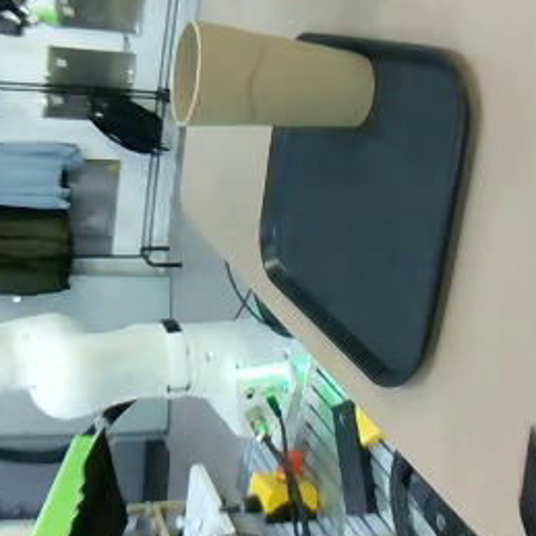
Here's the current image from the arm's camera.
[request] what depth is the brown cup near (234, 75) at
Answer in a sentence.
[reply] Looking through the camera, the brown cup near (234, 75) is about 55.9 centimetres away.
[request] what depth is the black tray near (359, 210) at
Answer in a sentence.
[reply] Looking through the camera, the black tray near (359, 210) is about 64.5 centimetres away.
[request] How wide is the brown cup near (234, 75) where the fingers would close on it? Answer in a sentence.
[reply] The brown cup near (234, 75) is roughly 7.0 centimetres across.
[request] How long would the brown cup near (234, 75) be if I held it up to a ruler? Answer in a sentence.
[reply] The overall length of the brown cup near (234, 75) works out to 16.7 centimetres.
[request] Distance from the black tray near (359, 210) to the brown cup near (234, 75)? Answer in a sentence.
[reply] From the brown cup near (234, 75) to the black tray near (359, 210) it is 16.5 centimetres.
